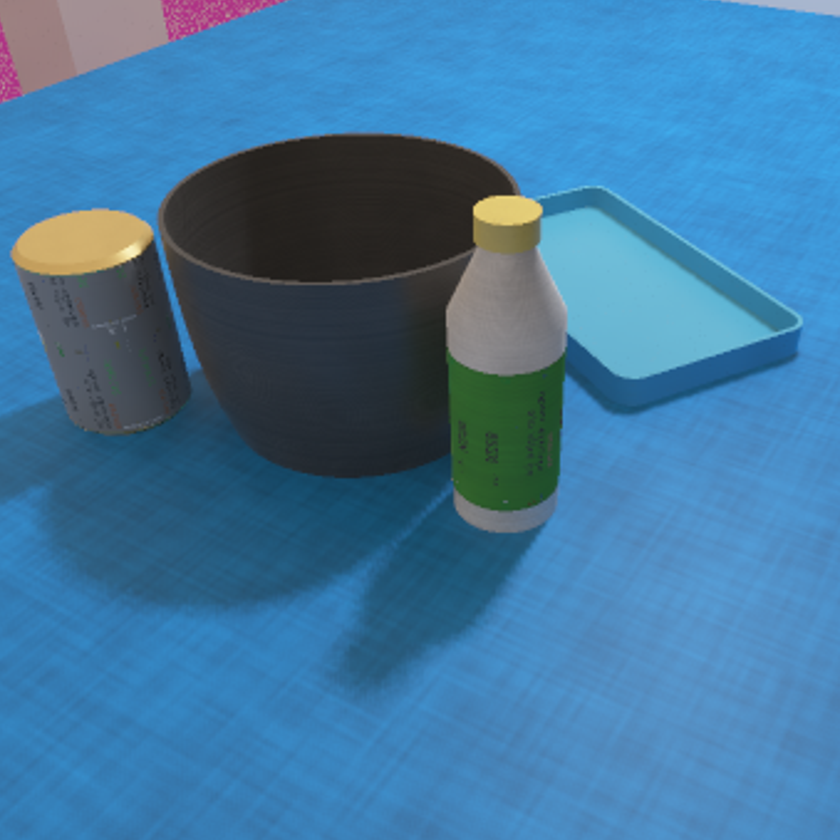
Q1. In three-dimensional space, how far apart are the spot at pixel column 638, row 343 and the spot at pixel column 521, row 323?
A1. 22.7 cm

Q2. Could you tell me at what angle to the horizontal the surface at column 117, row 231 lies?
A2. 0°

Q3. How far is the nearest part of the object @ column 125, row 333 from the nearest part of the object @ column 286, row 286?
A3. 1.0 cm

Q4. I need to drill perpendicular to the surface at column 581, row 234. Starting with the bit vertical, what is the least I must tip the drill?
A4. 0°

